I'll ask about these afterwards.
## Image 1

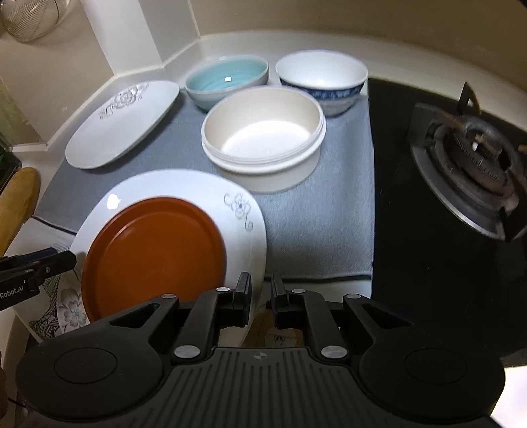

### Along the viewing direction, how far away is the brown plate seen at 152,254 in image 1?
roughly 21.9 cm

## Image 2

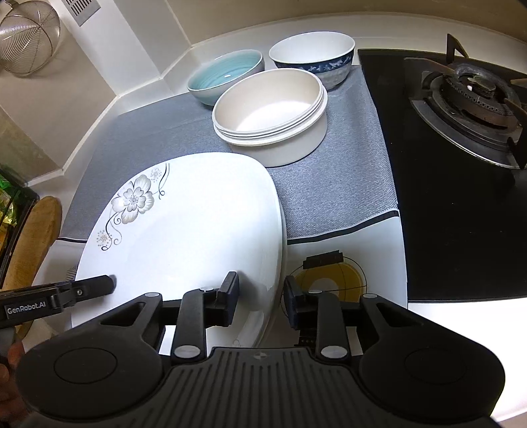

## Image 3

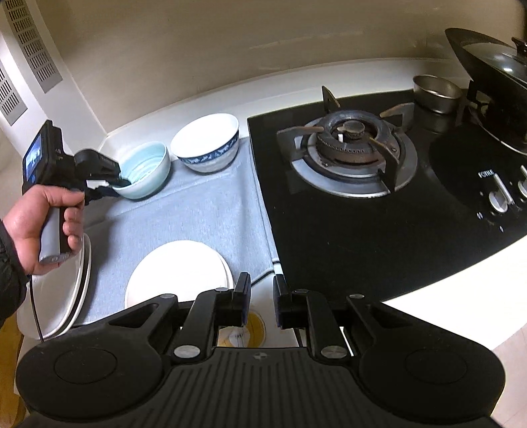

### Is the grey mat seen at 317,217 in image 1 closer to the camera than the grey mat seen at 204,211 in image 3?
yep

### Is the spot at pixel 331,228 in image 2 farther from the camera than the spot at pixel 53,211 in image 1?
nope

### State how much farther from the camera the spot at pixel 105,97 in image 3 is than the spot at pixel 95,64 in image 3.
roughly 7.2 cm

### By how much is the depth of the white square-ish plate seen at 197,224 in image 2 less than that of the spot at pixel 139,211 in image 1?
4.0 cm

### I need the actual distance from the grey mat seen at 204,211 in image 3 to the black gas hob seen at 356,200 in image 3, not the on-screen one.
roughly 20.9 cm

